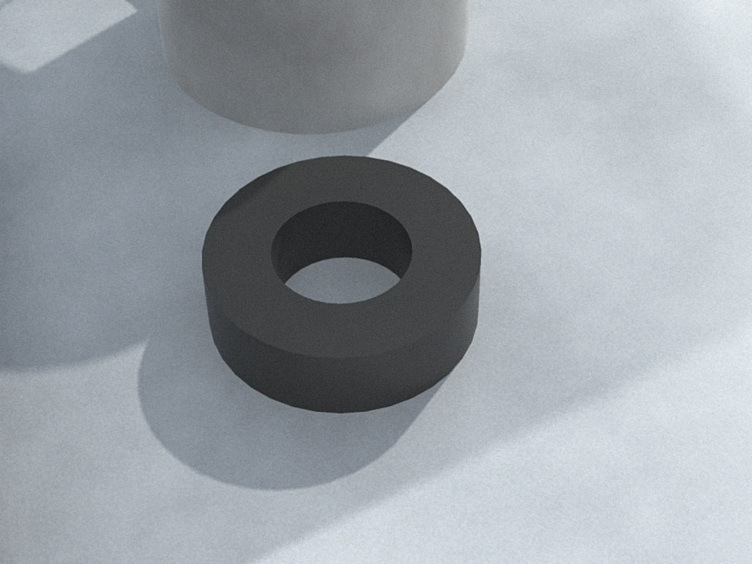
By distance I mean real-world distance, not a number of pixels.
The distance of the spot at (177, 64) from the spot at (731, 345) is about 16 cm.
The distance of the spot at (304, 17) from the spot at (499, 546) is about 14 cm.
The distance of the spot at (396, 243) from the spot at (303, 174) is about 3 cm.
